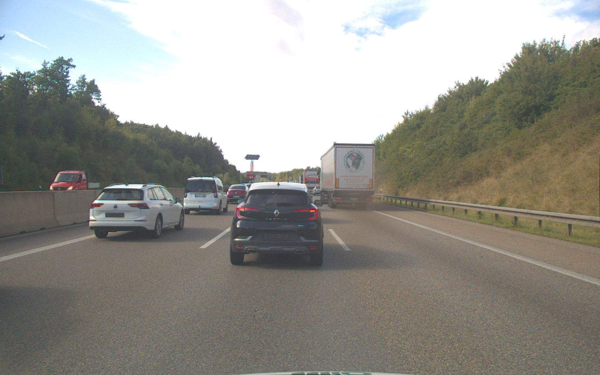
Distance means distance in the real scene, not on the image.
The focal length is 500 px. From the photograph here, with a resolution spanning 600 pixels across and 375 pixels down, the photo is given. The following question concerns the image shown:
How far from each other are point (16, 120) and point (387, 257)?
73.5 m

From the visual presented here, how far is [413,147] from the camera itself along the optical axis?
76.1 m

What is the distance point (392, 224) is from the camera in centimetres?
2011

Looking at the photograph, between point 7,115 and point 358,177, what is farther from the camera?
point 7,115

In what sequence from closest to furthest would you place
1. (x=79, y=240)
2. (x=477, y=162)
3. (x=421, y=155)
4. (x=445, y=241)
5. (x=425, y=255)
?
1. (x=425, y=255)
2. (x=79, y=240)
3. (x=445, y=241)
4. (x=477, y=162)
5. (x=421, y=155)

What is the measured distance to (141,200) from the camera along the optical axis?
43.5 feet

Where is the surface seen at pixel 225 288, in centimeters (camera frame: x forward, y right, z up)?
(747, -117, -147)

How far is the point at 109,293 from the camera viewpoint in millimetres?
6973

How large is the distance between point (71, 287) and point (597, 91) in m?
35.4

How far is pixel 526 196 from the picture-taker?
2714 cm

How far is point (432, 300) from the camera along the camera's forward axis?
679 cm

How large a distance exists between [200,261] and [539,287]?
20.2 feet

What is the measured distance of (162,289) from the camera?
24.2ft

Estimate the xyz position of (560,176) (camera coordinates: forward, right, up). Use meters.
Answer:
(27.14, 13.73, 0.40)

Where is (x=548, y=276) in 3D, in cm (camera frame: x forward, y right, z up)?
(885, 427, -153)

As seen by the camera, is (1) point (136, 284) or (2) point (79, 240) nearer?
(1) point (136, 284)

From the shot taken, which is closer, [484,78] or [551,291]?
[551,291]

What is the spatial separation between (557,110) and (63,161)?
59390mm

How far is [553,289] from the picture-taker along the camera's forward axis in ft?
25.2

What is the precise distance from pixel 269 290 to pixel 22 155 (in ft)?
202

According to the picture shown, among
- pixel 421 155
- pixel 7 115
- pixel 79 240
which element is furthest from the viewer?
pixel 7 115

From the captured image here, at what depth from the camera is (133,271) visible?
8757mm

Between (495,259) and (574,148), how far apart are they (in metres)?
22.6
